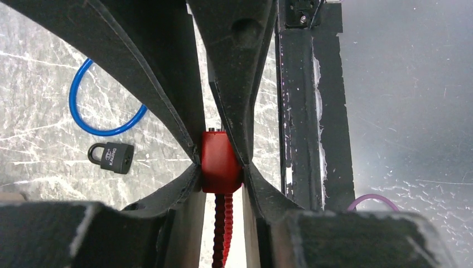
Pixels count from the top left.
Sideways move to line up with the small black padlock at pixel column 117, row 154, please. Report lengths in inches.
Left by 8.5 in.
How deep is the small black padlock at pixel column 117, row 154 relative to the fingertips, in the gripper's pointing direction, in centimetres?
About 17.1 cm.
